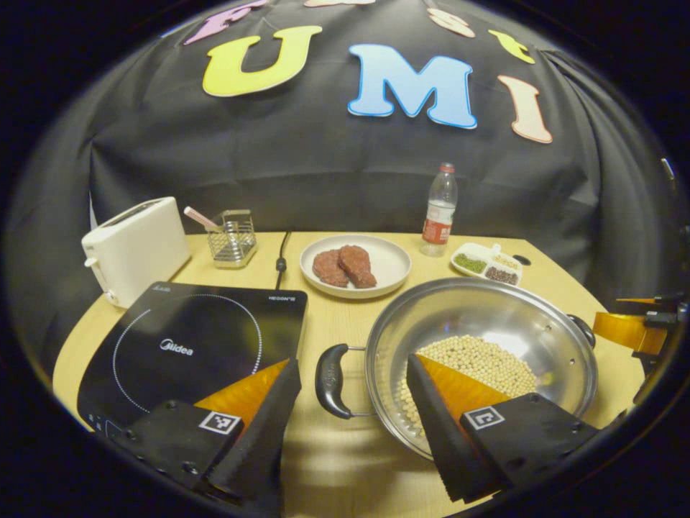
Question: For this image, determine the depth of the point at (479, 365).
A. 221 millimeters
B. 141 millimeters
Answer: A

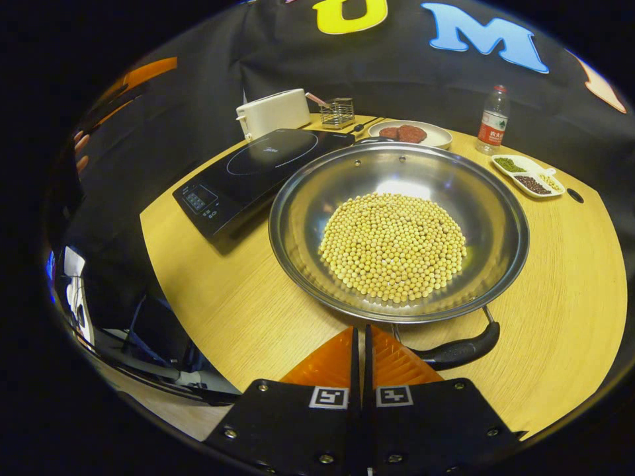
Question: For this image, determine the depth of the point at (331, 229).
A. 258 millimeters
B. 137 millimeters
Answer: A

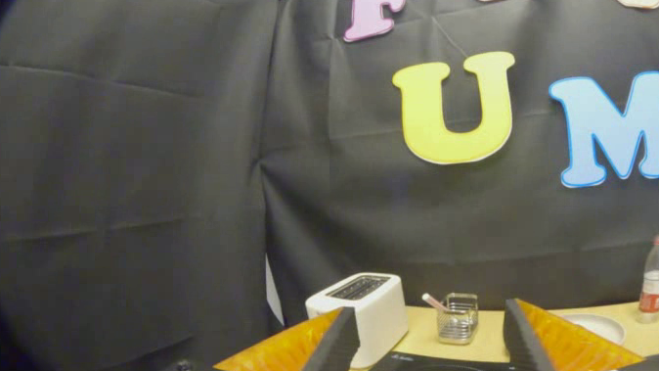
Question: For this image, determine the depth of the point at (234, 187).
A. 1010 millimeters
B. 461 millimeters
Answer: A

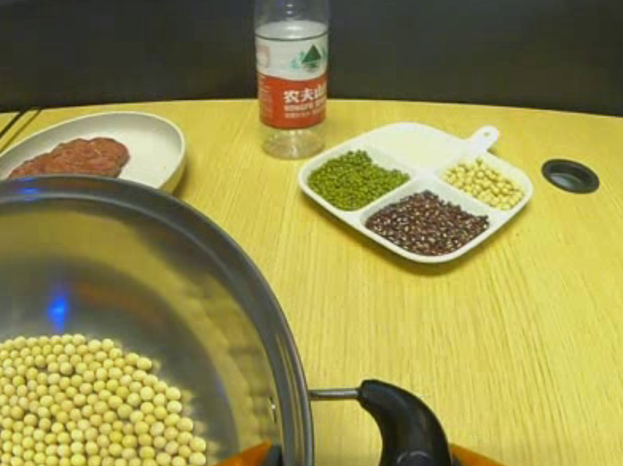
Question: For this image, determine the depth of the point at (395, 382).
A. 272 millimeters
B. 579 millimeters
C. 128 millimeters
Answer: A

